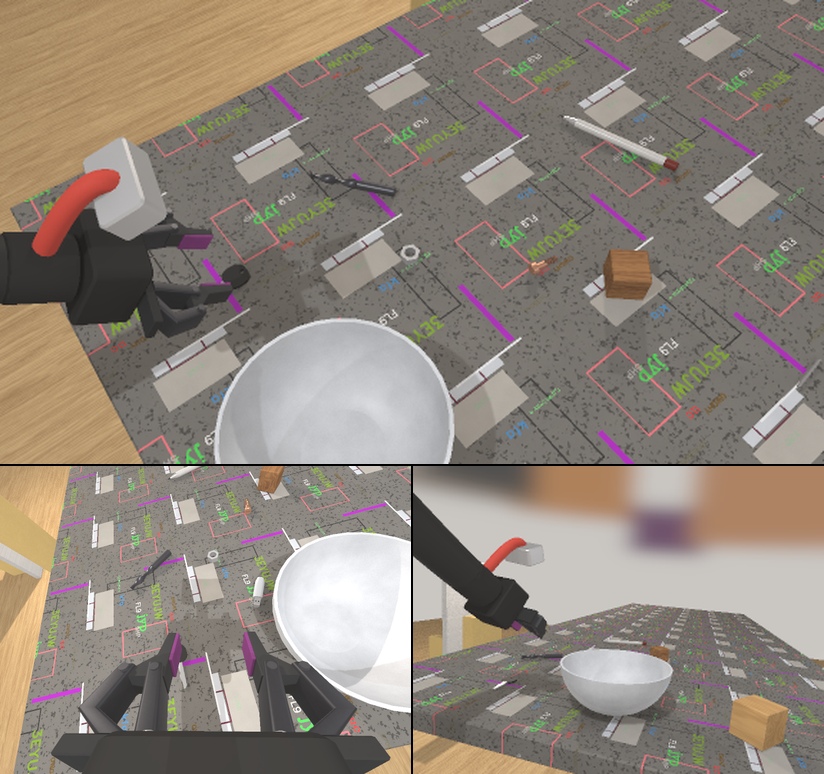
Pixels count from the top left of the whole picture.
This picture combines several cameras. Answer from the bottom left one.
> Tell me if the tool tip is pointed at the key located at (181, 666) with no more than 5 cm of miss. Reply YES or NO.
NO
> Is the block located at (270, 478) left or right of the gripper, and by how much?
right: 10.2 cm
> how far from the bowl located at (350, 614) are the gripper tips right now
19.6 cm
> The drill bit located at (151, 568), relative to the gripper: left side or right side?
left
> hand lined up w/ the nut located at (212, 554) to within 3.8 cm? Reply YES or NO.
YES
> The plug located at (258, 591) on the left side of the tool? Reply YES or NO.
NO
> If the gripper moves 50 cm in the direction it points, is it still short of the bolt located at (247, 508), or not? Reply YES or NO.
NO
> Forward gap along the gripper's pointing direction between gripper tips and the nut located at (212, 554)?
18.6 cm
